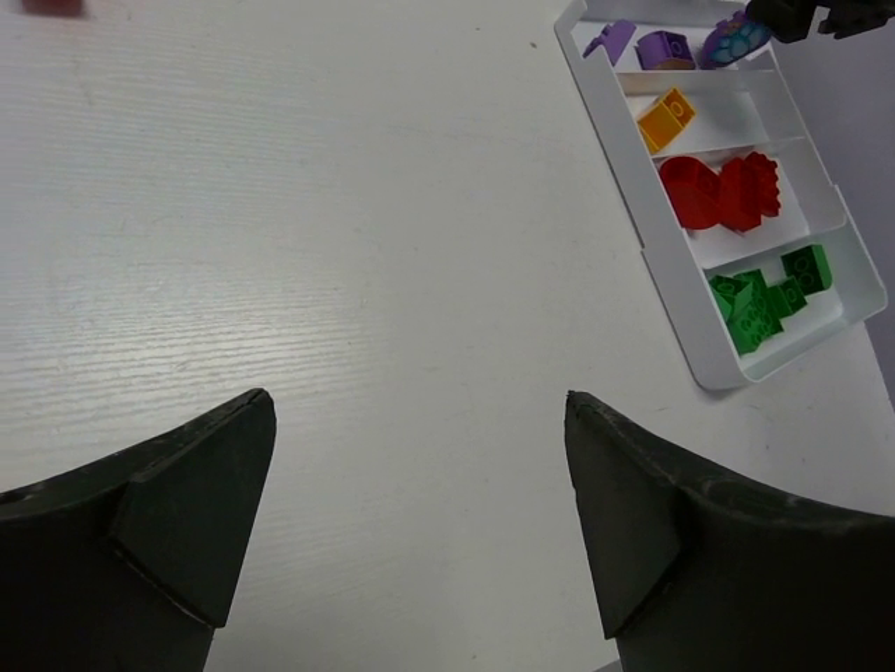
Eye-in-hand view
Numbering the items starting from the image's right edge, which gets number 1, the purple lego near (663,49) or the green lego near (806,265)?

the green lego

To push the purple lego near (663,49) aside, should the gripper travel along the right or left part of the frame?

right

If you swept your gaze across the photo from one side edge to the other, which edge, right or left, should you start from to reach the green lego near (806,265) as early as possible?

right

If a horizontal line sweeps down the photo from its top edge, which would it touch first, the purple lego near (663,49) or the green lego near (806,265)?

the purple lego

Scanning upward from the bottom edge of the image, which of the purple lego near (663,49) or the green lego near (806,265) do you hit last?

the purple lego

